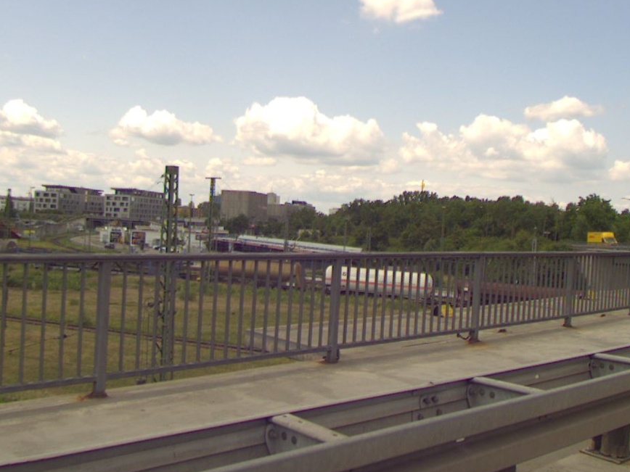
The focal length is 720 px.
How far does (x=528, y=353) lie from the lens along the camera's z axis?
769 cm

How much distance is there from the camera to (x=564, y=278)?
9.86 metres

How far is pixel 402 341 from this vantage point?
26.0 feet

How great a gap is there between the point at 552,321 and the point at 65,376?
3478 centimetres

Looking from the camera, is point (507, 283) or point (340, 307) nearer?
point (340, 307)

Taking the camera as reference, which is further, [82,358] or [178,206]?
[82,358]

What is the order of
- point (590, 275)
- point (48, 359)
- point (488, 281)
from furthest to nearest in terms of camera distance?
point (48, 359)
point (590, 275)
point (488, 281)

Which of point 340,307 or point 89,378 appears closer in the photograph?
point 340,307

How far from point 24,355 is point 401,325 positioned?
41128mm

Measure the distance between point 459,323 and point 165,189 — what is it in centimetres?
1824

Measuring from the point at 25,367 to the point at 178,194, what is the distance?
21.4 meters

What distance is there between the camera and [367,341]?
700cm

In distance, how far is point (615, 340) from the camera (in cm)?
893

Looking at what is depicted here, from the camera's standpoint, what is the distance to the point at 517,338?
852 centimetres

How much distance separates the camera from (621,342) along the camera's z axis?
877 cm

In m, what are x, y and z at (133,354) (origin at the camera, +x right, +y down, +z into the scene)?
(-11.93, 7.49, 46.79)

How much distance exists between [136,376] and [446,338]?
35.2m

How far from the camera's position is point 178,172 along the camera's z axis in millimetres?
26176

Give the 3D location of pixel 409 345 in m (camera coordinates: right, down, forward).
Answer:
(0.99, 1.11, 7.67)

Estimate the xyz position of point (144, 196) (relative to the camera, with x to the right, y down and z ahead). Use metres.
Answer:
(-5.88, -1.33, 24.47)

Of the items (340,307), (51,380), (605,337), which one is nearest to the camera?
(340,307)

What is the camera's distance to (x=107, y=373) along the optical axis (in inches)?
1628

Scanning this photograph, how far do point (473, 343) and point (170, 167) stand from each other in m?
19.6
